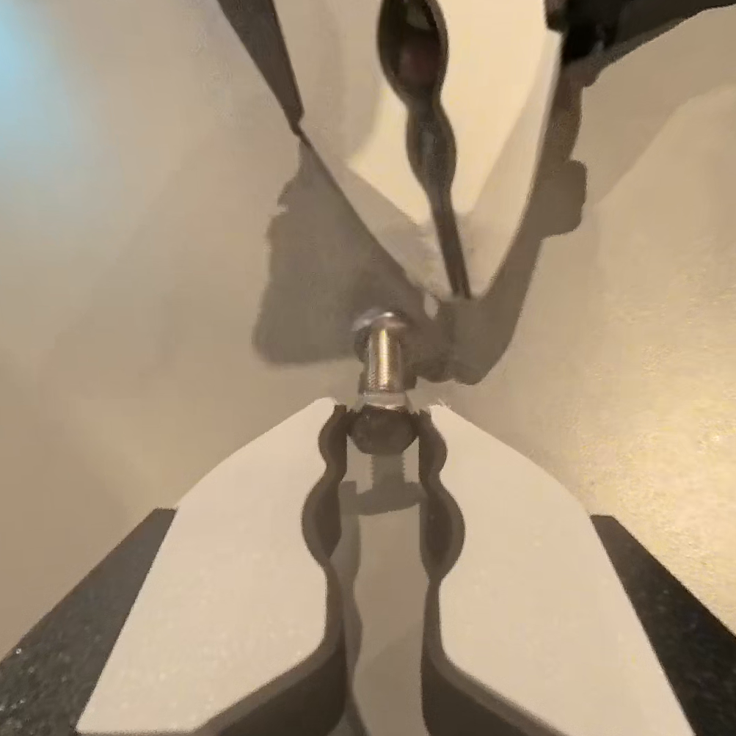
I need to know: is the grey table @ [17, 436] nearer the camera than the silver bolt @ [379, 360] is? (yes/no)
no
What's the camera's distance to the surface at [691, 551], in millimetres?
roughly 128 millimetres
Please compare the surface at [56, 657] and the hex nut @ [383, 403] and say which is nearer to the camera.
the surface at [56, 657]
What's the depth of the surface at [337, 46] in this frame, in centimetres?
roughly 15.0 centimetres
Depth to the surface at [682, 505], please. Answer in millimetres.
roughly 134 millimetres
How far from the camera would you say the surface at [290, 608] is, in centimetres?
roughly 7.4 centimetres
